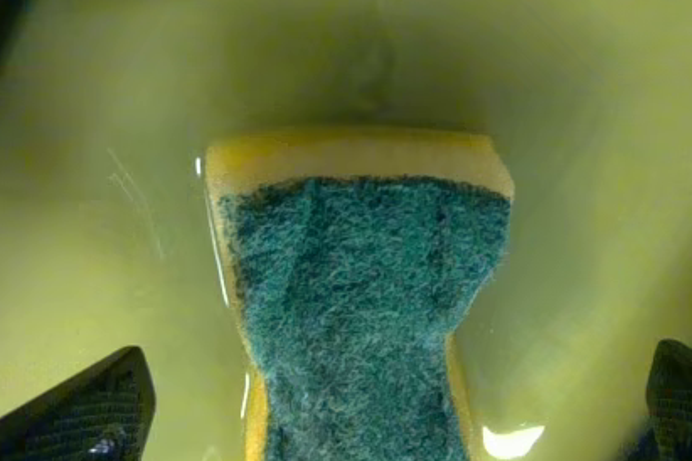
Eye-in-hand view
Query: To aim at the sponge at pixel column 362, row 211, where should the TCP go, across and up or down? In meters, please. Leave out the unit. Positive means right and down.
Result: (-0.006, -0.028)
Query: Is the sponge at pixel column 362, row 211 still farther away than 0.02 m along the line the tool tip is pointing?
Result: no
